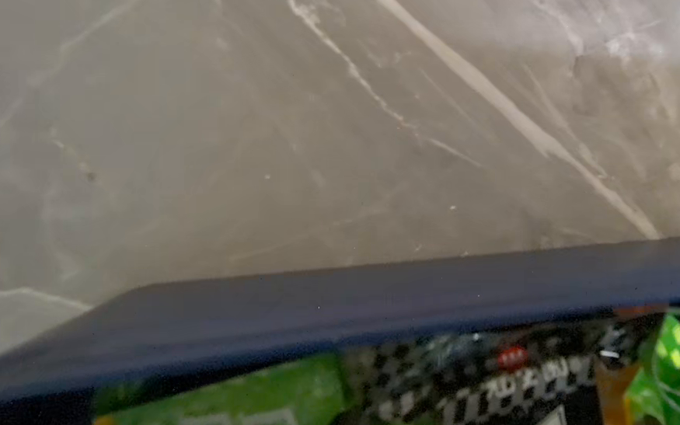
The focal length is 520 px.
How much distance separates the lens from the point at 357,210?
13.4 cm

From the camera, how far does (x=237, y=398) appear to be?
0.102 meters

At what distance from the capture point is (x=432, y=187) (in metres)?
0.135

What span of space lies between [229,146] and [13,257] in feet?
0.148

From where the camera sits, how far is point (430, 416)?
9.8cm

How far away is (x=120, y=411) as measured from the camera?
0.103m

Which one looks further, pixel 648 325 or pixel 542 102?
pixel 542 102

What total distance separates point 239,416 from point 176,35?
0.261ft

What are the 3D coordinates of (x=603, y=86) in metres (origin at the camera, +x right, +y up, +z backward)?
(0.077, 0.035, -0.138)

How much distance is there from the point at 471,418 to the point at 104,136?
0.095 metres

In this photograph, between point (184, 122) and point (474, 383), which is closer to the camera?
point (474, 383)

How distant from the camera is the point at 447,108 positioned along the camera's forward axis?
0.135 m

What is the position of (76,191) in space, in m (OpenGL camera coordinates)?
(-0.053, 0.005, -0.130)

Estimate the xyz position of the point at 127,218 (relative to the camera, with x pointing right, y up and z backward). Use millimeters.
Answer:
(-43, 0, -131)

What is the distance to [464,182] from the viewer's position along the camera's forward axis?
0.136m

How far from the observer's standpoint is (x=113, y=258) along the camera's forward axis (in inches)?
5.15

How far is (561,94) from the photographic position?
13.7cm

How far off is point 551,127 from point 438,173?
0.117ft

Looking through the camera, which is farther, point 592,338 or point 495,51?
point 495,51

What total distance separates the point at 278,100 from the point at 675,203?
11.8 cm

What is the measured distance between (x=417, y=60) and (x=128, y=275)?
0.080 meters
